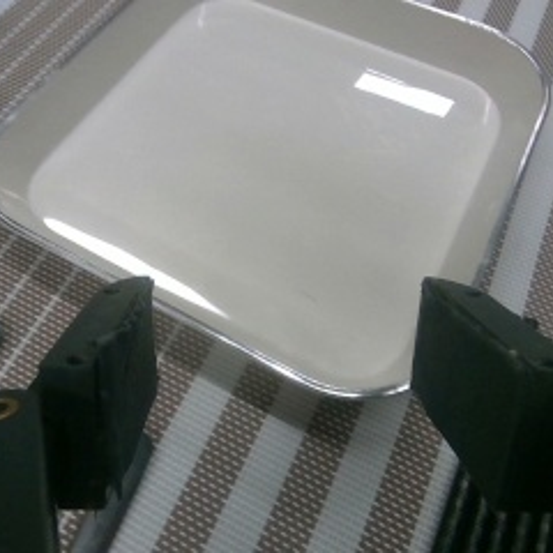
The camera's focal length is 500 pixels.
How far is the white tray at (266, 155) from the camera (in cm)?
18.3
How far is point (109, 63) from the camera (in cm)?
19.5
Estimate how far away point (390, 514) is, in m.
0.13
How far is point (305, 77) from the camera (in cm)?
19.5
